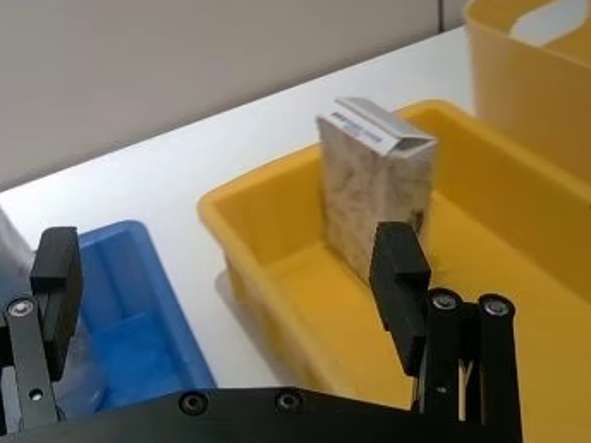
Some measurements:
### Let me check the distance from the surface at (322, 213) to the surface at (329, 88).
0.223 m.

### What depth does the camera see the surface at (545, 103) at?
0.419 m.

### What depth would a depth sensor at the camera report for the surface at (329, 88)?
0.639 m.

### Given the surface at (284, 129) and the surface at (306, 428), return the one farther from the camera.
The surface at (284, 129).

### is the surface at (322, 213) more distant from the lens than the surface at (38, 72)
Nope.

